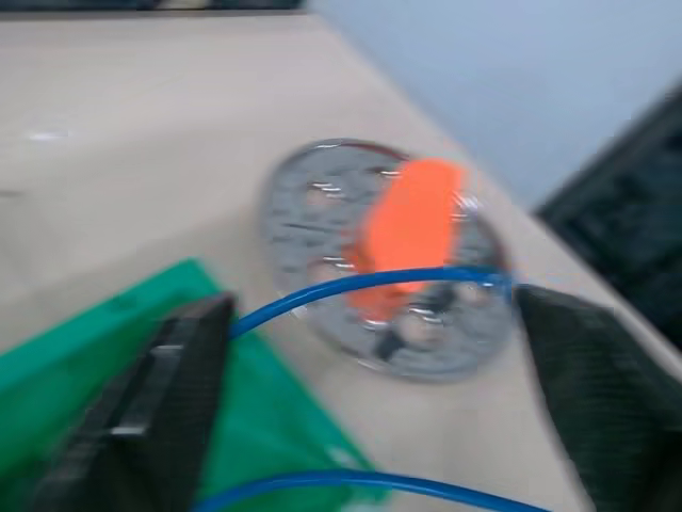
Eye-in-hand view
Input: Between point (145, 374) and point (436, 163), which is nearer the lens?
Output: point (145, 374)
Input: Could you check which is nearer to the camera, point (392, 310) or point (538, 332)?
Output: point (538, 332)
Input: Now find how far point (145, 374) is from point (348, 179). Report lengths in centimeters.
Output: around 28.0 centimetres
